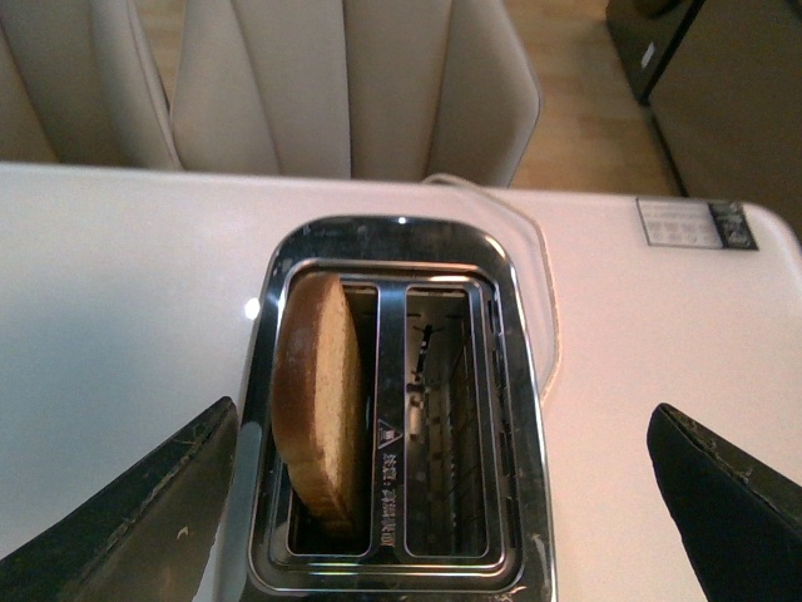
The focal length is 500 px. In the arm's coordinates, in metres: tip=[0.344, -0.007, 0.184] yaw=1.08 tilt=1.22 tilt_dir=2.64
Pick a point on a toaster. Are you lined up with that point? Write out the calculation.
Toaster: at (514, 415)
Going straight down, the gripper lands at: (396, 576)
Error right in the image ≈ 0.059 m
Error up in the image ≈ 0.075 m
Image right, in the arm's axes = (cos(yaw), sin(yaw)) = (cos(1.08), sin(1.08)) = (0.471, 0.882)
Image up, in the arm's axes = (-sin(yaw), cos(yaw)) = (-0.882, 0.471)
Move = error right * image right + error up * image up = 0.059 * (0.471, 0.882) + 0.075 * (-0.882, 0.471) = (-0.038, 0.087) m
Target = tip + move = (0.344, -0.007) + (-0.038, 0.087) = (0.306, 0.080) m
Distance to move = sqrt((-0.038)^2 + 0.087^2) = 0.095 m
Lined up (within 0.02 m)? 0.095 >= 0.02, so no
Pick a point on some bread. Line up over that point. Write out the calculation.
Bread: at (320, 401)
Going straight down, the gripper lands at: (396, 576)
Error right in the image ≈ -0.037 m
Error up in the image ≈ 0.061 m
Image right, in the arm's axes = (cos(yaw), sin(yaw)) = (cos(1.08), sin(1.08)) = (0.471, 0.882)
Image up, in the arm's axes = (-sin(yaw), cos(yaw)) = (-0.882, 0.471)
Move = error right * image right + error up * image up = -0.037 * (0.471, 0.882) + 0.061 * (-0.882, 0.471) = (-0.071, -0.004) m
Target = tip + move = (0.344, -0.007) + (-0.071, -0.004) = (0.273, -0.011) m
Distance to move = sqrt((-0.071)^2 + (-0.004)^2) = 0.071 m
Lined up before the move (within 0.02 m)? 0.071 >= 0.02, so no
